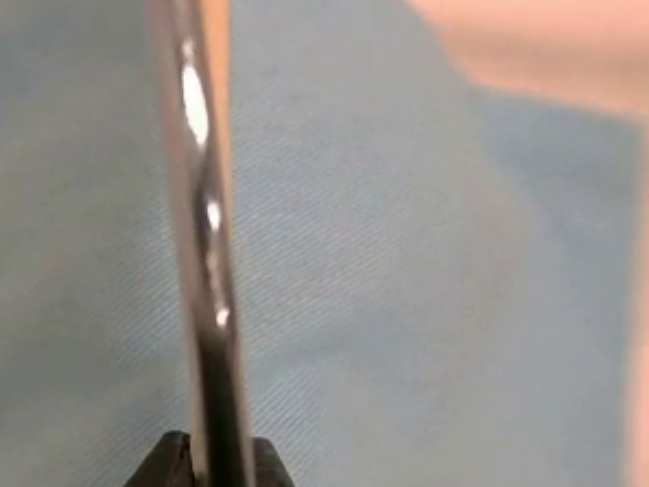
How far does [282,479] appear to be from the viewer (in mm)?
116

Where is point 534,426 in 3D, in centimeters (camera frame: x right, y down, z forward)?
(8.8, 7.7, 35.8)

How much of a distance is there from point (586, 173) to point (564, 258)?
0.04m

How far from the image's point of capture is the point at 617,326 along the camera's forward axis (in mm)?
387

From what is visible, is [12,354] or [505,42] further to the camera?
[505,42]

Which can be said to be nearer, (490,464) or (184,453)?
(184,453)

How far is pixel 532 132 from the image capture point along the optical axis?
1.297ft

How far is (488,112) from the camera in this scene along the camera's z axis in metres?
0.39

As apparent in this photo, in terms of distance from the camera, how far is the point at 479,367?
0.35 meters

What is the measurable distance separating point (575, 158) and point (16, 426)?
0.27m

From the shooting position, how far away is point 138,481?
11.4cm

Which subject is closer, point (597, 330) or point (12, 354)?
point (12, 354)

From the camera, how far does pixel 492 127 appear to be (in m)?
0.39

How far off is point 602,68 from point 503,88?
0.178ft

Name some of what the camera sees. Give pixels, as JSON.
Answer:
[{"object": "trousers", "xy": [425, 260]}, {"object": "hanger", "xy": [208, 217]}]

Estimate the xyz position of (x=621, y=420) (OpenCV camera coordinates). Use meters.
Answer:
(0.129, 0.077, 0.375)

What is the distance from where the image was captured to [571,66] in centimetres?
41.7

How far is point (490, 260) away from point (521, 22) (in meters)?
0.12
